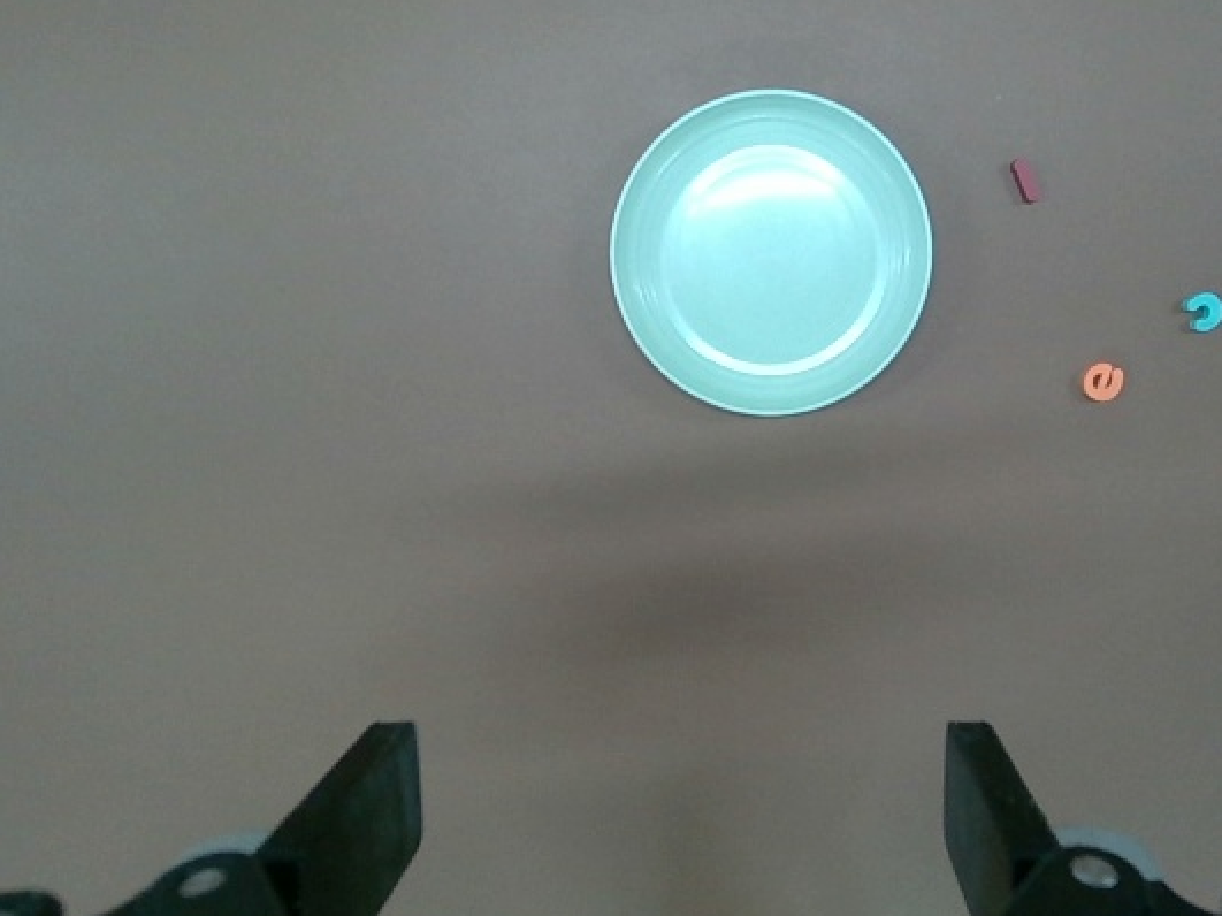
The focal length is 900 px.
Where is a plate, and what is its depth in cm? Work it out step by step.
Location: (772, 238)
Edge pixels: (770, 90), (770, 415)
Size in the image = 415 - 90 = 325 px
Physical size: about 19.8 cm
Depth = focal length * physical size / size in the image = 900 * 19.8 / 325 = 54.8 cm
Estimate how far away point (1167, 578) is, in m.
0.606
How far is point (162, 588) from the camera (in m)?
0.597
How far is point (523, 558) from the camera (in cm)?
59.7
